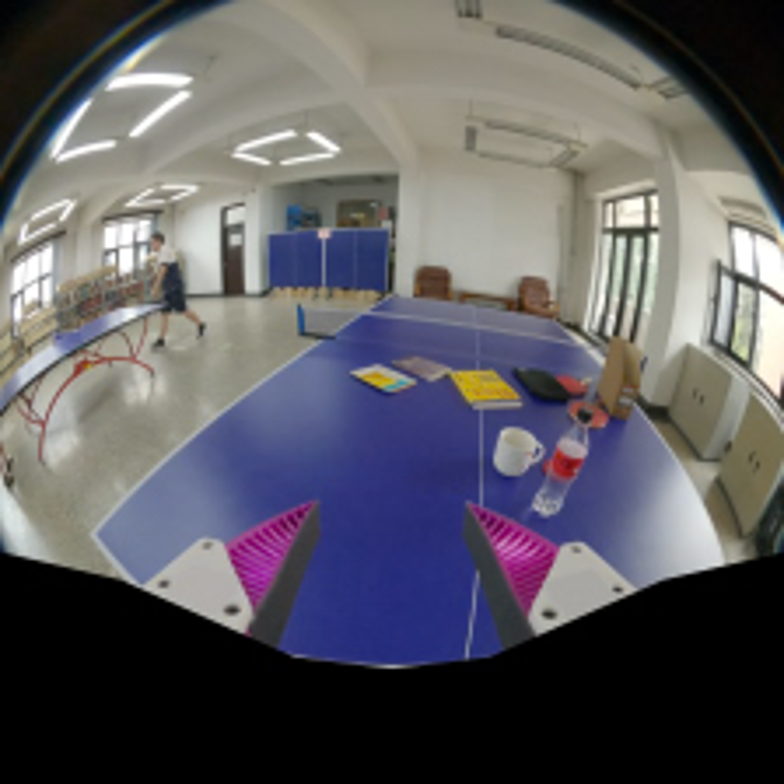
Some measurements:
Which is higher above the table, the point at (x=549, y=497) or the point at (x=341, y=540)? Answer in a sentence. The one that's higher is the point at (x=549, y=497).
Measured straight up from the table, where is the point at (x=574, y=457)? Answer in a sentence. Relative to the table, the height of the point at (x=574, y=457) is 15.9 cm.
